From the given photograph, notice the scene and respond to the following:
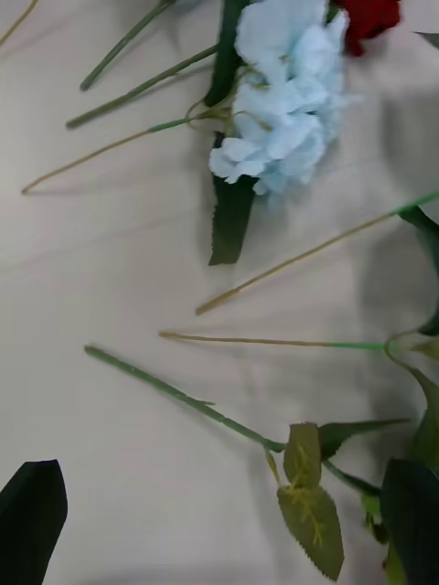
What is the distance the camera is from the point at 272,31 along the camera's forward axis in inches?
8.91

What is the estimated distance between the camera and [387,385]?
9.94 inches

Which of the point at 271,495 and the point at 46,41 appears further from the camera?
the point at 46,41

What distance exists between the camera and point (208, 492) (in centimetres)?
25.9

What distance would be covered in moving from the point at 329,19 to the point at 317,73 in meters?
0.081

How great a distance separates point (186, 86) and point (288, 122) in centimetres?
15.2

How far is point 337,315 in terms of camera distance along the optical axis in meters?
0.267

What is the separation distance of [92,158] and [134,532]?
12.29 inches

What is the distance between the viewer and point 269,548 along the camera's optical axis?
246 millimetres

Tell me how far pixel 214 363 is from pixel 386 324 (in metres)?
0.130

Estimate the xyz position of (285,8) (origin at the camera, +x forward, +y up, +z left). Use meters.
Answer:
(0.227, 0.182, -0.045)

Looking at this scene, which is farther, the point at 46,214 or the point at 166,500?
the point at 46,214

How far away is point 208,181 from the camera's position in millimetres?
305

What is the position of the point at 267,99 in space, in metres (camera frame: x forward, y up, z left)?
(0.228, 0.124, -0.034)

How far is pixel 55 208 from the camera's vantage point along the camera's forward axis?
12.80 inches

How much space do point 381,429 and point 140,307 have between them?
199 millimetres

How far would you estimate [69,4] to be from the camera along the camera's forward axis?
0.370 m

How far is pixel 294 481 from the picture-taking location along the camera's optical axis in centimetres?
20.7

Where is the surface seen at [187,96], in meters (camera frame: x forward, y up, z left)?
(0.324, 0.179, 0.024)

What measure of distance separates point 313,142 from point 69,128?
239 millimetres
